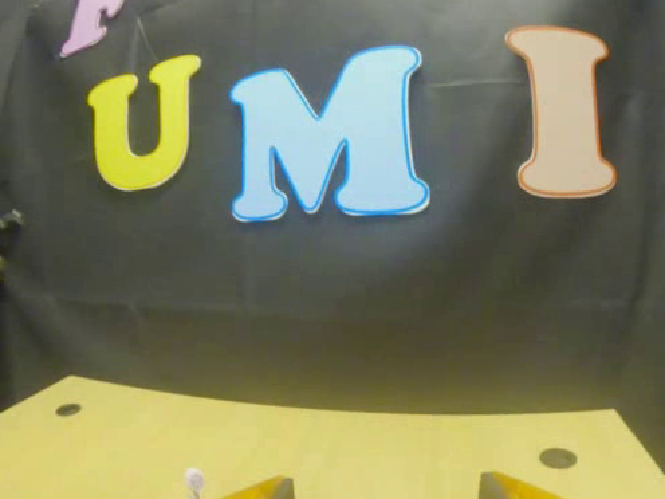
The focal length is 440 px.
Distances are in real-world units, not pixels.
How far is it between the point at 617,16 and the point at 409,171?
469mm

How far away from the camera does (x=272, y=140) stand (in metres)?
0.719

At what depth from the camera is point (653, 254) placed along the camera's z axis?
499mm

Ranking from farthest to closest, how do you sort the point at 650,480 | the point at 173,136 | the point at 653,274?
1. the point at 173,136
2. the point at 653,274
3. the point at 650,480

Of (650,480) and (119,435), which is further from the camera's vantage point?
(119,435)

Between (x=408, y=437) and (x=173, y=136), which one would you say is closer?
(x=408, y=437)

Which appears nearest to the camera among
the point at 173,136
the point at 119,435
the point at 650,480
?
the point at 650,480

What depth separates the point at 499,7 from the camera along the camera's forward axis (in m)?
0.548

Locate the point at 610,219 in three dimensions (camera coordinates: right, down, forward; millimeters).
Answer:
(397, -62, 529)

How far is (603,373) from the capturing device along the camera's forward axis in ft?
1.819

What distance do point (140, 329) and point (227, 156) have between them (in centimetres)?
45.2

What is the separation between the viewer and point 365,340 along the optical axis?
68.6 centimetres

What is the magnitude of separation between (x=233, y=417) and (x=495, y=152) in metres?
0.624

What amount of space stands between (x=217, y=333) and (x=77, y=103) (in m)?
0.739

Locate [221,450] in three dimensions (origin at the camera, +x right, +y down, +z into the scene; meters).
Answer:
(-0.170, 0.321, 0.548)

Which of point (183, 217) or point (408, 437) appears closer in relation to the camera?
point (408, 437)

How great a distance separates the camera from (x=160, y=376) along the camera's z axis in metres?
0.854

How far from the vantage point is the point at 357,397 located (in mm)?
705

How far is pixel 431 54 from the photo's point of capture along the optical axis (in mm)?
600

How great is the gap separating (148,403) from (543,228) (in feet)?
2.479

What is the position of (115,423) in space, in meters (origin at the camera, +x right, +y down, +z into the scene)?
(-0.387, 0.320, 0.619)

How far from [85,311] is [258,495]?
0.965 m

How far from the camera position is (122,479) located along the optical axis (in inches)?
17.93
